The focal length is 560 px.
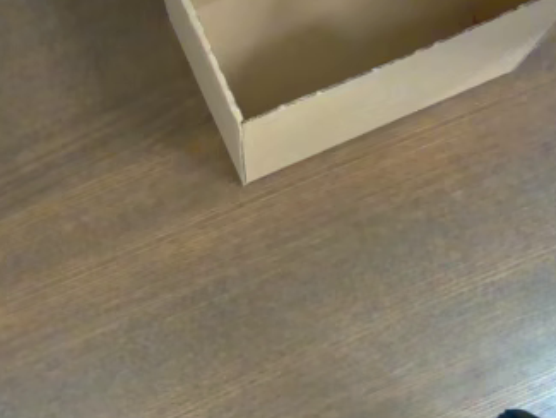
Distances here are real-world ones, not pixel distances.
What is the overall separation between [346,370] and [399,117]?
0.546 ft

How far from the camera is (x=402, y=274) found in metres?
0.355

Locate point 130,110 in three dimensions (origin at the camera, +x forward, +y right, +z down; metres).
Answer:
(0.373, -0.100, -0.066)

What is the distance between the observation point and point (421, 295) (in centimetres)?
35.3

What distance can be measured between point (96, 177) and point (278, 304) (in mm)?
146

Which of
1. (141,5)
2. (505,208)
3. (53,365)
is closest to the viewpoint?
(53,365)

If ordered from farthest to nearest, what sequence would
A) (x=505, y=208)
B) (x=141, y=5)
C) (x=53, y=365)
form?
(x=141, y=5) > (x=505, y=208) > (x=53, y=365)

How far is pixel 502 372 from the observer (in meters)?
0.344

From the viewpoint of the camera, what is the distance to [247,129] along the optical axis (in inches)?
10.57

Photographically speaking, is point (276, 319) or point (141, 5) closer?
point (276, 319)

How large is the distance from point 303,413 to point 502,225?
0.172m

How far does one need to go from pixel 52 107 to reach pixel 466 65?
0.865ft

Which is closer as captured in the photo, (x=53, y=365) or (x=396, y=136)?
(x=53, y=365)

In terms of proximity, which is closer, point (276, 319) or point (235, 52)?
point (276, 319)

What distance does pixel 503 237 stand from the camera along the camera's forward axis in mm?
362

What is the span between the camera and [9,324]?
33.9 cm

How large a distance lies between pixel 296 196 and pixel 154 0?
17.1cm

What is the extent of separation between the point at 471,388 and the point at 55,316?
0.860 ft

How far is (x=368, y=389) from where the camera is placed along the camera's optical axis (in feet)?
1.111

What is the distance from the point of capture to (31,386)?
0.331 metres

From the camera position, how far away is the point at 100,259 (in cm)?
35.0

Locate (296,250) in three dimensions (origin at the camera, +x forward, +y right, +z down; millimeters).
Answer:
(356, 11, 27)

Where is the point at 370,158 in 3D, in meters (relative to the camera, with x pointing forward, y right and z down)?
(0.371, 0.059, -0.032)
